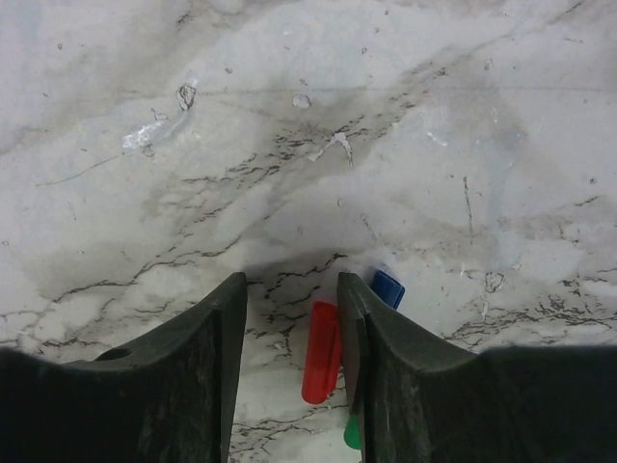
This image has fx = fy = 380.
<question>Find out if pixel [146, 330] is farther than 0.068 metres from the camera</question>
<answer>Yes.</answer>
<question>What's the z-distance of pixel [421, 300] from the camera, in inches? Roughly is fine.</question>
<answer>6 inches.</answer>
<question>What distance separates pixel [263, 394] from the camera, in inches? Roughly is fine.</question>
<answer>7 inches.</answer>
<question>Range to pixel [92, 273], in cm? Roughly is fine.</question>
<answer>15 centimetres.</answer>
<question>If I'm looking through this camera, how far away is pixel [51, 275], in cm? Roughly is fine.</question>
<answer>15 centimetres.</answer>
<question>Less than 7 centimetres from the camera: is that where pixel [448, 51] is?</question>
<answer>No.</answer>
